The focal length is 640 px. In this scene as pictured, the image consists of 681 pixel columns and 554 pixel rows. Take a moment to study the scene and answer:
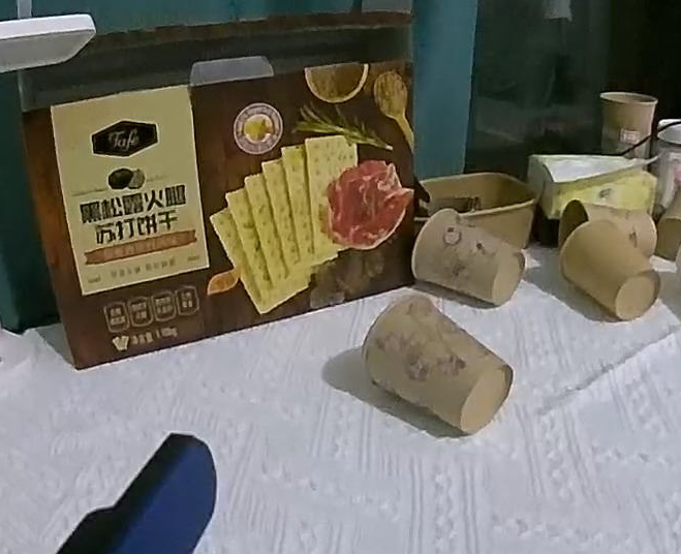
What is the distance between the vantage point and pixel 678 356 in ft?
1.513

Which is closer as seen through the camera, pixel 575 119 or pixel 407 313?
pixel 407 313

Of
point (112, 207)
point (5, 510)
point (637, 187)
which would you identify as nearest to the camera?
point (5, 510)

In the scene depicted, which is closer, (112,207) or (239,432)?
(239,432)

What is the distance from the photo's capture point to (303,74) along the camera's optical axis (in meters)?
0.492

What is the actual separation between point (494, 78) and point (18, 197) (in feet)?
3.682

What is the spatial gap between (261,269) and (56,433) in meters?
0.221

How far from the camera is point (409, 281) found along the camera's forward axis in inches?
24.13

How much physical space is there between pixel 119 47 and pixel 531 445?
1.322 ft

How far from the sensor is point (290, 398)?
46.4 centimetres

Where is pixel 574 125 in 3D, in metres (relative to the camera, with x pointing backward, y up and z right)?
(-1.331, 0.343, 0.518)

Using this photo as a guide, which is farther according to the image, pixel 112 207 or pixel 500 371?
pixel 112 207

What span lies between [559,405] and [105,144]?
1.260 feet

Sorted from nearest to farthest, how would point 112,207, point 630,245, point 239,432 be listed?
point 239,432, point 112,207, point 630,245

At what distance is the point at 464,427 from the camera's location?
398 mm

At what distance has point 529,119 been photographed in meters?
1.339

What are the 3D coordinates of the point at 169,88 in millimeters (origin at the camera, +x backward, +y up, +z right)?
(-453, 138, -132)

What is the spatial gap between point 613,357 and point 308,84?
1.082 ft

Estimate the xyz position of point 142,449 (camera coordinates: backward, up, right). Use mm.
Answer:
(-414, -117, -140)

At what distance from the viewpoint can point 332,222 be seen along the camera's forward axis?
1.818ft

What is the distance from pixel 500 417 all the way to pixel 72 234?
34.8cm

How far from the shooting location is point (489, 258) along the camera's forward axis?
54.4 centimetres

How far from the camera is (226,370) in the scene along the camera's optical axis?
50.1 cm
